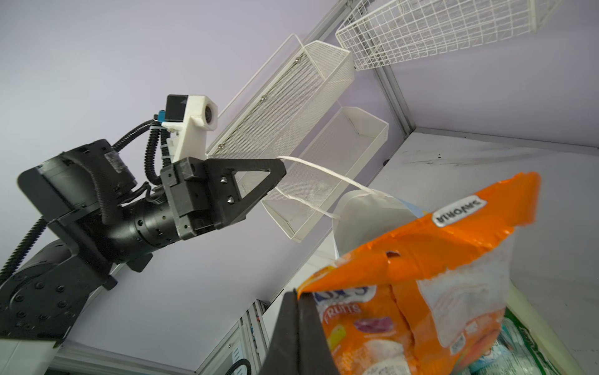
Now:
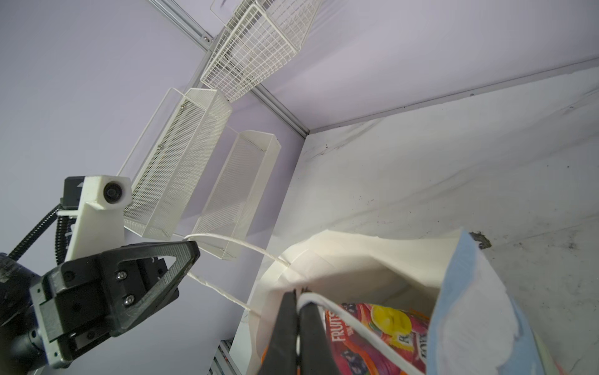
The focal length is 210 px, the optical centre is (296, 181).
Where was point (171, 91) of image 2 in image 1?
[292, 37]
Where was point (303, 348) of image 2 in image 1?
on the gripper
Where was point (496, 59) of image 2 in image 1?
out of view
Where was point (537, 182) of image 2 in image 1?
out of view
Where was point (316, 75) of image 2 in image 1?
[473, 64]
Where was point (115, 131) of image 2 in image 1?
[229, 67]
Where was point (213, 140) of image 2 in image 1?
[323, 110]
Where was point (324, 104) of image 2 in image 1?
[460, 104]
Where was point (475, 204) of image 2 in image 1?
out of view
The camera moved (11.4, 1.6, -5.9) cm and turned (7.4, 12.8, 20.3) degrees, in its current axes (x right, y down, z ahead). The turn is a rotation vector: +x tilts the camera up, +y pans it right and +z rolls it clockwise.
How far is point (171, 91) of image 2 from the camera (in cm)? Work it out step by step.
Same point in image 1: (292, 37)
Lens distortion: small, but non-square pixels can throw off triangulation
Estimated depth ≈ 55.1 cm
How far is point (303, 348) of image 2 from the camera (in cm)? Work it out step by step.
Same point in image 1: it moves with the camera, so can't triangulate
Estimated depth ≈ 6.3 cm
